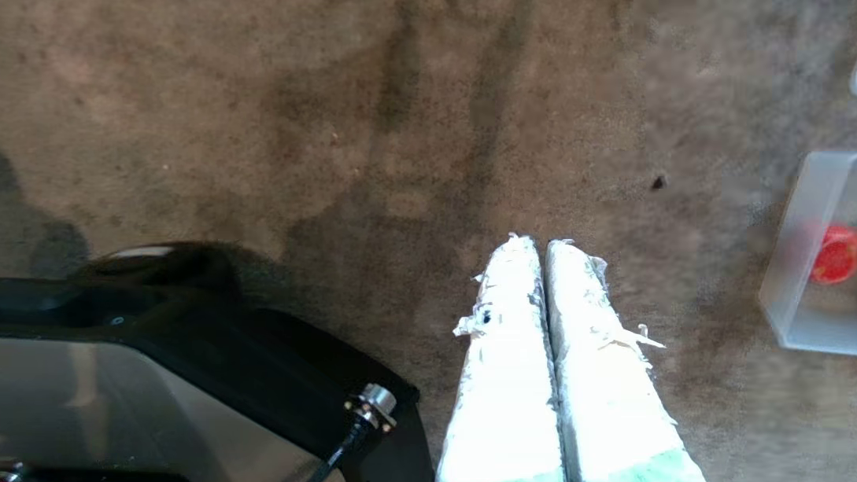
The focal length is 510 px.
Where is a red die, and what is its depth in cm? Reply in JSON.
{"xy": [836, 254], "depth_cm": 44.3}
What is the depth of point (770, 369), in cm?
55.1
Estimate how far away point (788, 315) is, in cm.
44.6
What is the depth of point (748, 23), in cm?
42.2
